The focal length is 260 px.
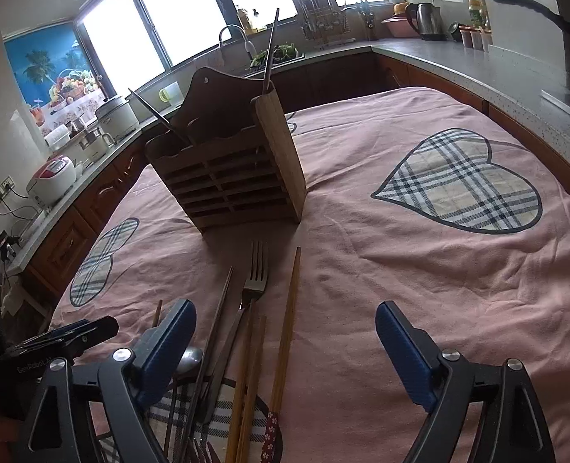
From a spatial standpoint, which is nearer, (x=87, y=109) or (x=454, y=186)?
(x=454, y=186)

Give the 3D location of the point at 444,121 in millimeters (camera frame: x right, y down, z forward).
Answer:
(254, -175, 321)

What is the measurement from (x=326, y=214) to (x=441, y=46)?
988mm

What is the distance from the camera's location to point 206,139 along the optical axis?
0.230 m

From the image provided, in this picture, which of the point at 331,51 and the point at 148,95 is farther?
the point at 148,95

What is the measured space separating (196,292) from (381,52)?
1.127 metres

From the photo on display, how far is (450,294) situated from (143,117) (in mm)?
2366

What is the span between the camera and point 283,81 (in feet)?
3.729

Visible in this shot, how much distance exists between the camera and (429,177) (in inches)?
9.91

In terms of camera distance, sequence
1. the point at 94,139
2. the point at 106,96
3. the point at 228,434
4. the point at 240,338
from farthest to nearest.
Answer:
the point at 106,96, the point at 94,139, the point at 240,338, the point at 228,434

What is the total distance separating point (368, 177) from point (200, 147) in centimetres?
19.2

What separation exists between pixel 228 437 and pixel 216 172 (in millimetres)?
237

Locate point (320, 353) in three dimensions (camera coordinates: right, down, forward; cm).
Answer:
(2.5, 8.5, 16.3)

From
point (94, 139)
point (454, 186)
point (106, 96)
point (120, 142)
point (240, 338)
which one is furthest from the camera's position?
point (106, 96)

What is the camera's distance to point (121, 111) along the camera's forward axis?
132.5 cm

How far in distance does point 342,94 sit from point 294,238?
1.177m

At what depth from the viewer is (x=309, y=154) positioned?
379 millimetres

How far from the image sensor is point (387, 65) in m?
0.843

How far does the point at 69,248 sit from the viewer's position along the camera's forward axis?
818 mm

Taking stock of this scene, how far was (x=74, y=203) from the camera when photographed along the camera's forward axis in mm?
864

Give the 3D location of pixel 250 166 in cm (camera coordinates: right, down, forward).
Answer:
(-3.3, -6.2, 24.0)

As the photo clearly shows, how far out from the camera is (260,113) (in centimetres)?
20.2
